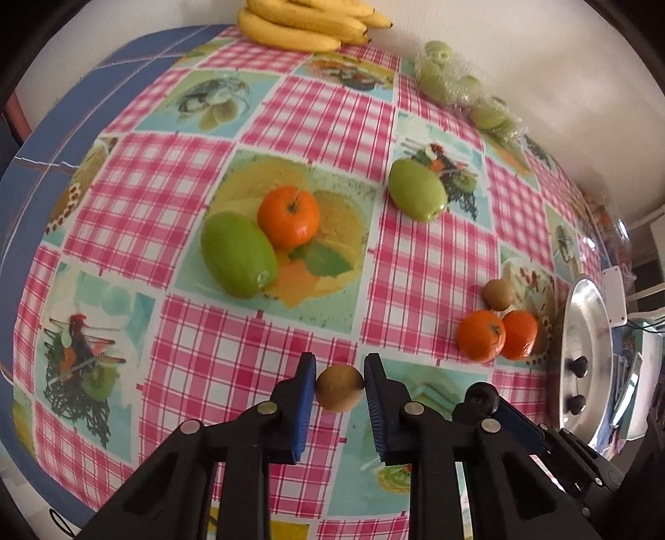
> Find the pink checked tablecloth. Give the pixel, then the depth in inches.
(174, 191), 5.7 inches
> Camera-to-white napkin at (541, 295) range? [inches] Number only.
Not in this picture.
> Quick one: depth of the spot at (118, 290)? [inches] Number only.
4.8
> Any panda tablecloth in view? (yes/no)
No.
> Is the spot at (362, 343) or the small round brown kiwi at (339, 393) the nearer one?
small round brown kiwi at (339, 393)
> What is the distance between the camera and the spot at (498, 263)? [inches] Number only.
8.0
